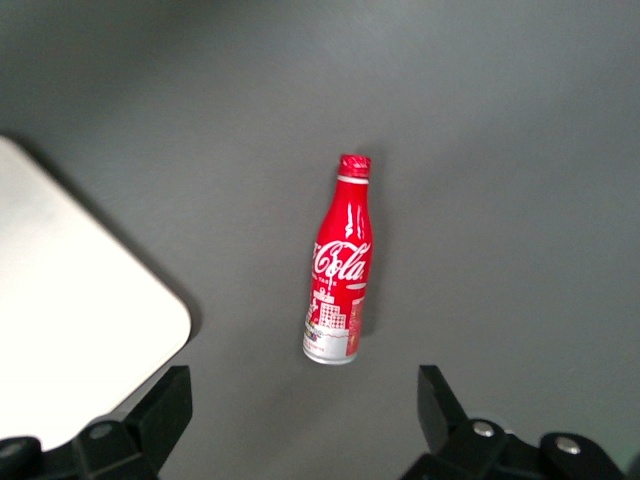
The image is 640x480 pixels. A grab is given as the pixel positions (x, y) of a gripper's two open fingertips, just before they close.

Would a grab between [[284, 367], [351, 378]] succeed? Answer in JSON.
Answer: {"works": false, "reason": "misses"}

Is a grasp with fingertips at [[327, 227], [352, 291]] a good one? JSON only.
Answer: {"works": false, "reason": "too_narrow"}

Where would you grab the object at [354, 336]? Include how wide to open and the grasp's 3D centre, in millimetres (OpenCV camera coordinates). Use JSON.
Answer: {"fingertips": [[301, 255], [379, 263]], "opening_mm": 71, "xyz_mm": [14, 17, 349]}

